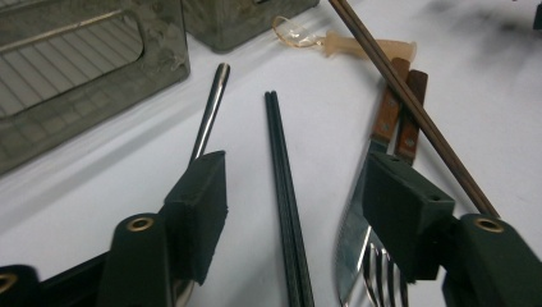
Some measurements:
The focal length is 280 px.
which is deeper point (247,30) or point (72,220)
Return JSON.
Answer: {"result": "point (247,30)"}
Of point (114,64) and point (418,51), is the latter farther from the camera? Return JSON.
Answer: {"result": true}
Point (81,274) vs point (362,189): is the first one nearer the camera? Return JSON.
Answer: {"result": true}
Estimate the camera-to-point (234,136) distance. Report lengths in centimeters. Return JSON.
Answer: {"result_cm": 18.4}
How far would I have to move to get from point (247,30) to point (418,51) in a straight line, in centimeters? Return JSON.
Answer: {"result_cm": 17.0}
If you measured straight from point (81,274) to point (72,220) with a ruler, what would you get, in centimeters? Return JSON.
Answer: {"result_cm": 9.9}
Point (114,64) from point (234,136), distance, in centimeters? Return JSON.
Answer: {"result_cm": 8.3}
